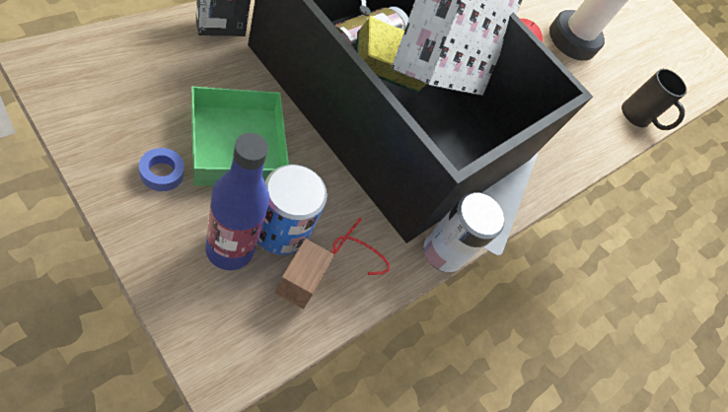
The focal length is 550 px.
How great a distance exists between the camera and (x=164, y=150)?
0.720 metres

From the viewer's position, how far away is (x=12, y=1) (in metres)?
1.881

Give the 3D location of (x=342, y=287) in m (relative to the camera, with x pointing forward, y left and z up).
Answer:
(0.722, 0.028, -0.107)

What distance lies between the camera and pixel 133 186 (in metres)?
0.704

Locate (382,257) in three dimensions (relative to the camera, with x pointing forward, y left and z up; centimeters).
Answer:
(75.6, -2.5, -7.1)

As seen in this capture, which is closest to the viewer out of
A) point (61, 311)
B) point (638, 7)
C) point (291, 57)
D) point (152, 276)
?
point (152, 276)

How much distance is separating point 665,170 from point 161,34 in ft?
7.669

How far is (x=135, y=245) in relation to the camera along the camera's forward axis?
66.9 cm

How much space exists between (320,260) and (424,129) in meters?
0.330

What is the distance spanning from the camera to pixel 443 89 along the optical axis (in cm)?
94.9

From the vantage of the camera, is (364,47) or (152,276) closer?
(152,276)

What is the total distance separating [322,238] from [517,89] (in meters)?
0.398

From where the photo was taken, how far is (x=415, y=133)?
657 millimetres

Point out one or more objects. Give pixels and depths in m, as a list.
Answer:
- bottle (239, 206): 0.560 m
- can (291, 208): 0.629 m
- tray (229, 122): 0.789 m

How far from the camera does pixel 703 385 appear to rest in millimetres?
1960

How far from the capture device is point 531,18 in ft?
3.703

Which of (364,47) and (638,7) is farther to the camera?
(638,7)
